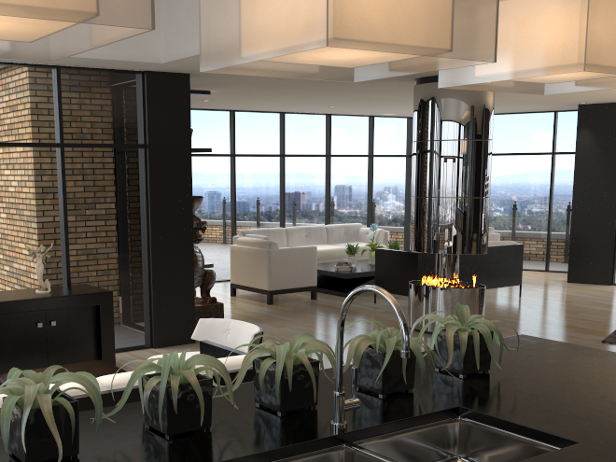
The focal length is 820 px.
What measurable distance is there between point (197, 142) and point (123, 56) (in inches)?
227

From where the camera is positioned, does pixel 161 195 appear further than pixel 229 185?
No

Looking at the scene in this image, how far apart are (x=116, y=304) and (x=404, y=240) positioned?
343 inches

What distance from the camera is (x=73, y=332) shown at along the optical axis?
709cm

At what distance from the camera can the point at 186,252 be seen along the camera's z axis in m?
8.42

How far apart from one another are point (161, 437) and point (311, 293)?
939cm

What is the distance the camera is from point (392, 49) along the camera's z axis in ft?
6.39

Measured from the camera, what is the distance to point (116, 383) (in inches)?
153

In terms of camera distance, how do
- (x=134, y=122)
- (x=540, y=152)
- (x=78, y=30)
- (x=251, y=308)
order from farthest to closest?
1. (x=540, y=152)
2. (x=251, y=308)
3. (x=134, y=122)
4. (x=78, y=30)

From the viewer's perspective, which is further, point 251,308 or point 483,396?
point 251,308

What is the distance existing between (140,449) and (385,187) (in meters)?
13.7

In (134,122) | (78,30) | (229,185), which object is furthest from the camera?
(229,185)

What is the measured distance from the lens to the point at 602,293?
39.9 feet

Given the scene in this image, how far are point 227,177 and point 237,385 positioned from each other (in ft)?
36.7

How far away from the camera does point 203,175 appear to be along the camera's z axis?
13180 mm

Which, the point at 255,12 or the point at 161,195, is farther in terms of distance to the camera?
the point at 161,195

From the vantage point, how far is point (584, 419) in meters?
2.39

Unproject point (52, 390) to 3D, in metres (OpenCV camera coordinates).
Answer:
(-0.65, 0.41, 2.05)

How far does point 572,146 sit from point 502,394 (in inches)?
495

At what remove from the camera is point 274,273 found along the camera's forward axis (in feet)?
36.3

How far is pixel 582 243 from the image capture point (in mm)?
13187

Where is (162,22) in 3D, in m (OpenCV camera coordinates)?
(-1.29, -1.83, 7.50)

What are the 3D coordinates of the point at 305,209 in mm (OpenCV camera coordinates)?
(-48, -361, 14456)
